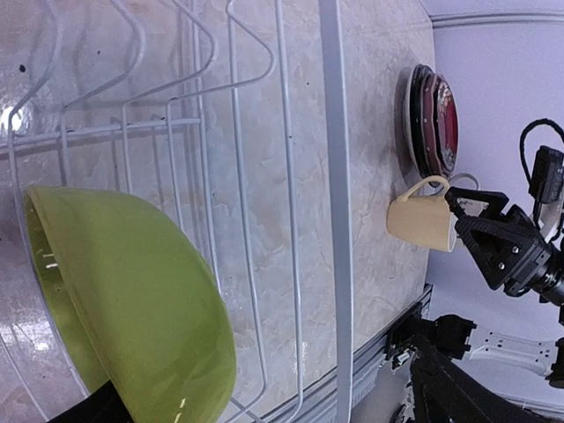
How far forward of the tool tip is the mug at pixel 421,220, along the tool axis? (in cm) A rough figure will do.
31cm
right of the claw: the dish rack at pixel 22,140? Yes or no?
no
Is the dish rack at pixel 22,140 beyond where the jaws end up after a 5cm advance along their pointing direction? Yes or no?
yes
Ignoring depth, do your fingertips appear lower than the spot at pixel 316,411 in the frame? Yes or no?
no
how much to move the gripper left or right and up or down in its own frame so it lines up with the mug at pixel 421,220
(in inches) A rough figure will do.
right: 8in, down: 4in
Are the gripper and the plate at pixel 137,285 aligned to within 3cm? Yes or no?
no
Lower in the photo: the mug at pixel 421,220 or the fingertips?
the fingertips
